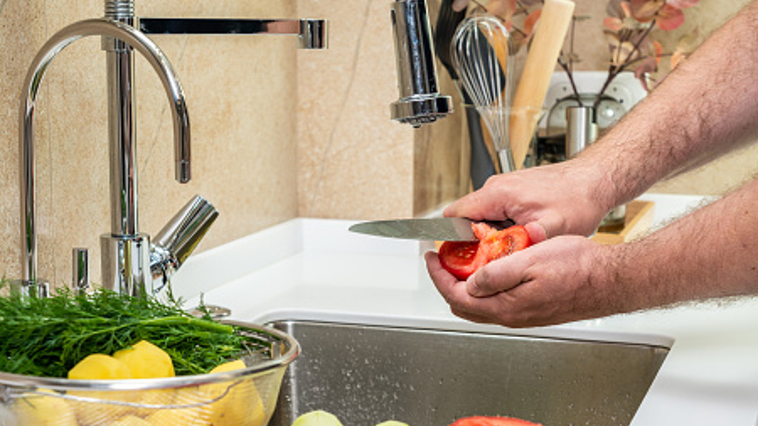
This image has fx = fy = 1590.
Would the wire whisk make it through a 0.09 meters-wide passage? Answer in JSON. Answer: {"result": true}
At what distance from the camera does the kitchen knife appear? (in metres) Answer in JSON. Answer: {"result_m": 1.36}
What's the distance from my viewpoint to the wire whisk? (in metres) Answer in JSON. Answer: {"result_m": 2.03}
